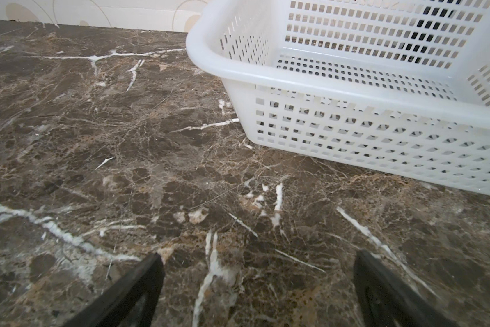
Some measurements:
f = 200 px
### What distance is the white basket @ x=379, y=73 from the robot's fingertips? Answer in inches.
12.7 inches

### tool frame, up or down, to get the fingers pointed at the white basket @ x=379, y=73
up

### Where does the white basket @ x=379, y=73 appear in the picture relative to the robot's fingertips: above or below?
above

